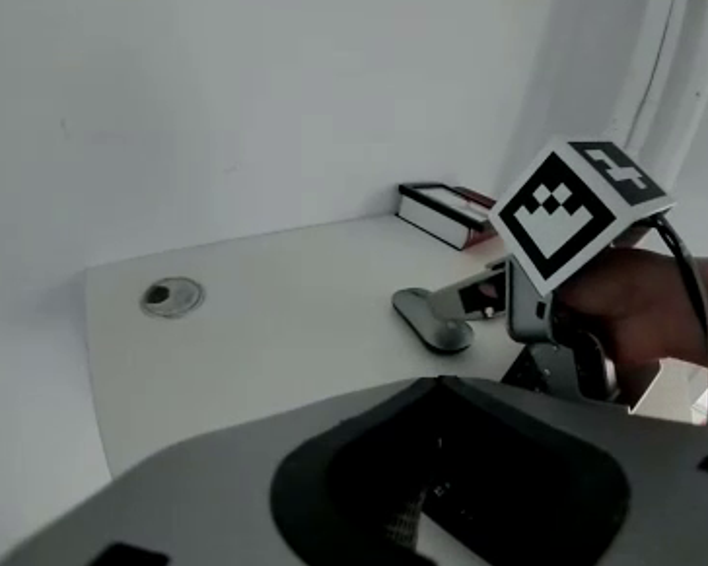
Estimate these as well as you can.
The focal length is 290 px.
**Who's farther from the camera here, the surface at 386,343 or the surface at 574,76?
(A) the surface at 386,343
(B) the surface at 574,76**
(B) the surface at 574,76

**Distance of the surface at 234,111 relative to the surface at 460,162?
(A) 0.950 m
(B) 0.542 m
(C) 0.309 m
(D) 1.667 m**
(B) 0.542 m

**Find the depth of the surface at 234,111.
(A) 0.307 m
(B) 0.565 m**
(A) 0.307 m

**Looking at this photo, what's the depth of the surface at 370,372?
(A) 0.267 m
(B) 0.385 m**
(A) 0.267 m

**What depth would a depth sensor at the camera report for the surface at 347,296?
(A) 0.551 m
(B) 0.867 m
(C) 0.350 m**
(C) 0.350 m

